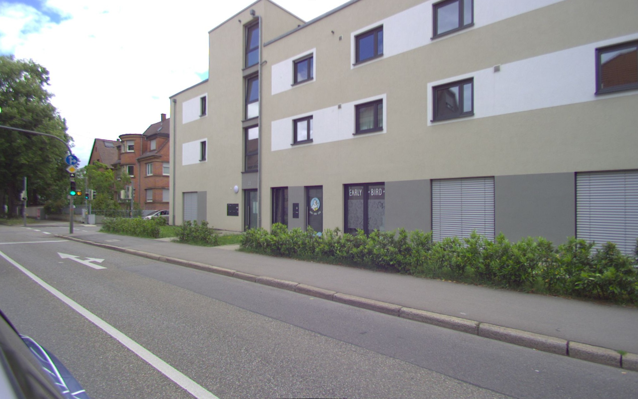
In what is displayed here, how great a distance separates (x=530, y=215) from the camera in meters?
9.58

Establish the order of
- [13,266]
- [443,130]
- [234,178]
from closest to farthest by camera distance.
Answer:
[13,266], [443,130], [234,178]

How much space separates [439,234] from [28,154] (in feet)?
139

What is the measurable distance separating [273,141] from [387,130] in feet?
21.5

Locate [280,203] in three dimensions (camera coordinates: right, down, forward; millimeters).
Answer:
(-1790, 284, 17689)

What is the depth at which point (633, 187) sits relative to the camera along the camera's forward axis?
8.28 meters

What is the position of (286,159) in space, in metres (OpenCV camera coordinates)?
(-1.36, -1.86, 16.37)

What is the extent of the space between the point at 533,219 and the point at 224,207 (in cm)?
1556

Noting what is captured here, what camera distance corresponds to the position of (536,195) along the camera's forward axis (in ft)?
31.2

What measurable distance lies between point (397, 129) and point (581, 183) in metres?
5.74

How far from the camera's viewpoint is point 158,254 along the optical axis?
33.8 ft

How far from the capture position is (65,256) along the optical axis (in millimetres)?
11038

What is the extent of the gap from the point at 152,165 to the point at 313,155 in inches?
1083

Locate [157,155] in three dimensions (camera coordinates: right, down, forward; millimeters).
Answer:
(-16954, -4541, 35837)

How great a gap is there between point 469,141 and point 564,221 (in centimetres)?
345

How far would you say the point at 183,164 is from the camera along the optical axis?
23.3 meters

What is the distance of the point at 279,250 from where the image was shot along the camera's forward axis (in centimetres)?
967

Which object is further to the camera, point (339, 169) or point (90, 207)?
point (90, 207)

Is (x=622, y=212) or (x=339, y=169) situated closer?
(x=622, y=212)

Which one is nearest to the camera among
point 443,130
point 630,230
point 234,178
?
point 630,230

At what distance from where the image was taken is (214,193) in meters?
20.6

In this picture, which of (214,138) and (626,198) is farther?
(214,138)

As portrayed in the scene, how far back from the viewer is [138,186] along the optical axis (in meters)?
38.5
